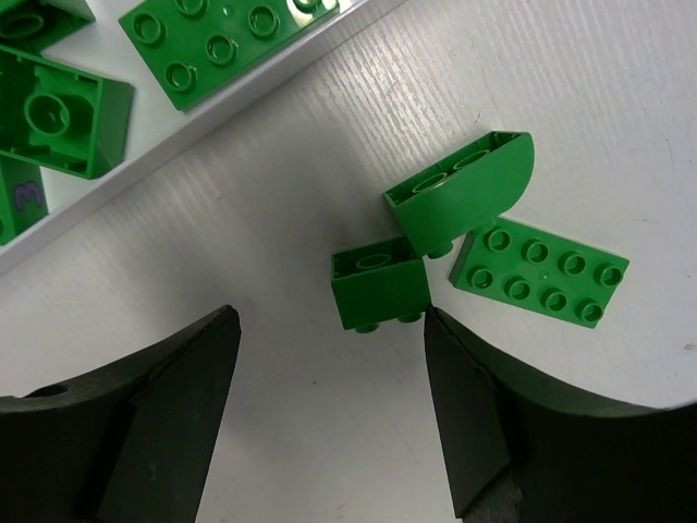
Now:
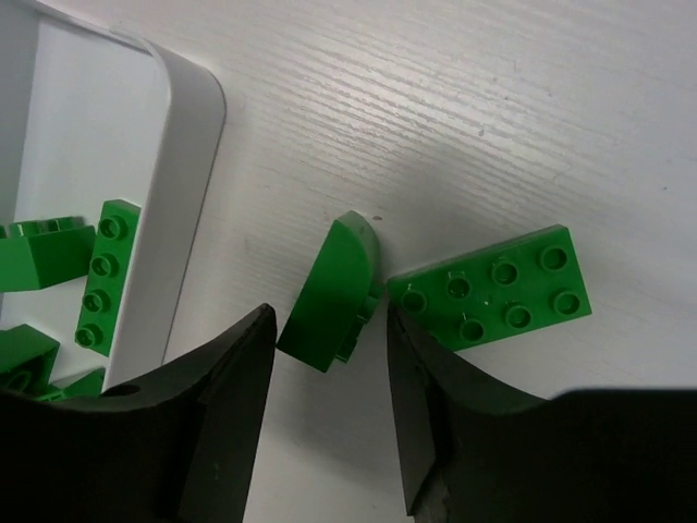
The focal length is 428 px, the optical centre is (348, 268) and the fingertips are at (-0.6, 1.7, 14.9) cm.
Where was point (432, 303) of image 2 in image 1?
[511, 251]
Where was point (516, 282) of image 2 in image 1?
[577, 275]
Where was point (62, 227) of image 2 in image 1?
out of view
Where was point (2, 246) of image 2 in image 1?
out of view
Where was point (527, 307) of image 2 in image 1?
[567, 298]
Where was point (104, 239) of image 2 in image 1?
out of view
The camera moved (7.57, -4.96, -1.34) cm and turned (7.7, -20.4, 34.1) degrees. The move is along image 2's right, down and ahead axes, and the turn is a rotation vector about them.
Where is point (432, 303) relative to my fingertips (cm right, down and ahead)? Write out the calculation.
In image 1: (511, 251)
Lens distortion: small
Corrected for the turn = (511, 251) rotated by (-7.7, 20.4, -34.1) degrees = (677, 150)
Shift in x = 677 - 432 = 245 px
Pixels from centre = 677 - 348 = 329 px
Depth = (focal length · move right - pixels from centre · move ahead) / shift = (428 · 7.57 - 329 · (-1.34)) / 245 = (3239.96 - (-440.86)) / 245 = 3680.82 / 245 = 15.0 cm
Right of the camera = (x - centre x) · depth / focal length = (432 - 348) · 15.0 / 428 = 2.9 cm
Down from the camera = (y - centre y) · depth / focal length = (303 - 268) · 15.0 / 428 = 1.2 cm
From the fingertips = (right, down, depth) - fingertips = (2.9, 1.2, 15.0) - (-0.6, 1.7, 14.9) = (3.5, -0.5, 0.1) cm
Would closing now pinch that exact spot? maybe
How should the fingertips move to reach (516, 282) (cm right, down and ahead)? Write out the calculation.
In image 1: (577, 275)
Lens distortion: small
Corrected for the turn = (577, 275) rotated by (-7.7, 20.4, -34.1) degrees = (783, 119)
Shift in x = 783 - 516 = 267 px
Pixels from centre = 783 - 348 = 435 px
Depth = (focal length · move right - pixels from centre · move ahead) / shift = (428 · 7.57 - 435 · (-1.34)) / 267 = (3239.96 - (-582.9)) / 267 = 3822.86 / 267 = 14.3 cm
Right of the camera = (x - centre x) · depth / focal length = (516 - 348) · 14.3 / 428 = 5.6 cm
Down from the camera = (y - centre y) · depth / focal length = (282 - 268) · 14.3 / 428 = 0.5 cm
From the fingertips = (right, down, depth) - fingertips = (5.6, 0.5, 14.3) - (-0.6, 1.7, 14.9) = (6.2, -1.2, -0.6) cm
Would closing now pinch that exact spot? no
